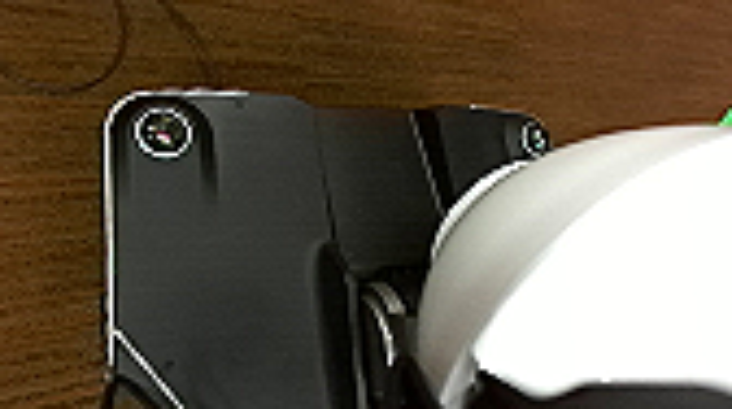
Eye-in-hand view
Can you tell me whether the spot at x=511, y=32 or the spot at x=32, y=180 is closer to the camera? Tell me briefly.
Should be the spot at x=32, y=180.
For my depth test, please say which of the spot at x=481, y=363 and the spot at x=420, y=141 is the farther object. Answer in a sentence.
The spot at x=420, y=141 is further.
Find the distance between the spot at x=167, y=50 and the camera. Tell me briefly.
71.2 centimeters from the camera.
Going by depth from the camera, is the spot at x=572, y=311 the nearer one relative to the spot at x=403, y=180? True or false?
true
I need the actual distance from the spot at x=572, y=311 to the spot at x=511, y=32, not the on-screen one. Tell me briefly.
Just about 103.3 centimeters.
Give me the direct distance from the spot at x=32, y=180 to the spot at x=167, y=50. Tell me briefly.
Around 30.6 centimeters, point to point.
